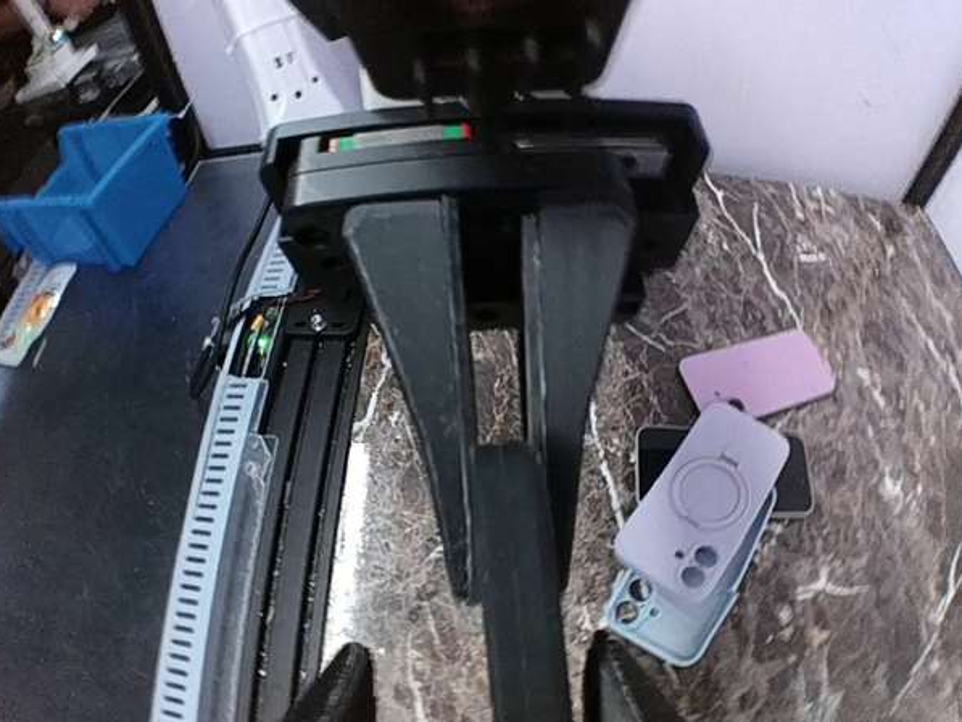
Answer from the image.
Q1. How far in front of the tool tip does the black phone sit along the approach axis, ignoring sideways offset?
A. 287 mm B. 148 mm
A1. A.

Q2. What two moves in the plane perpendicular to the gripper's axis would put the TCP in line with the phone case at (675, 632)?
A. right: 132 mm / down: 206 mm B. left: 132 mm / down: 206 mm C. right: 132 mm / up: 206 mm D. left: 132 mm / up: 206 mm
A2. A.

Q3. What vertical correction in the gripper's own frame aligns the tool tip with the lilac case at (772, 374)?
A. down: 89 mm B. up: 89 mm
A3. A.

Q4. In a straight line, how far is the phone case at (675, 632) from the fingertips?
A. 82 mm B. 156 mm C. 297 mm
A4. C.

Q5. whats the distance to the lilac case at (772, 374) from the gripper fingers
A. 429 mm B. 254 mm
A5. A.

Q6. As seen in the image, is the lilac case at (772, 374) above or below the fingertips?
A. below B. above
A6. B.

